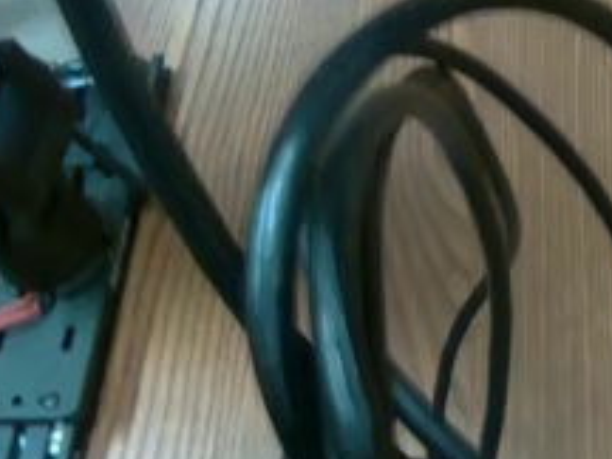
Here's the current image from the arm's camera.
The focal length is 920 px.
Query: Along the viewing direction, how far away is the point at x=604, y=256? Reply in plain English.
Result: From the look of it, the point at x=604, y=256 is 49.3 centimeters from the camera.
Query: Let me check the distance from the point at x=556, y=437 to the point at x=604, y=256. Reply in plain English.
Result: As the crow flies, the point at x=556, y=437 to the point at x=604, y=256 is 10.8 centimeters.
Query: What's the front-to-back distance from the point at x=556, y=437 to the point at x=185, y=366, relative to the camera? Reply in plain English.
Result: The point at x=185, y=366 sits deeper in the scene than the point at x=556, y=437, by 7.7 centimeters.
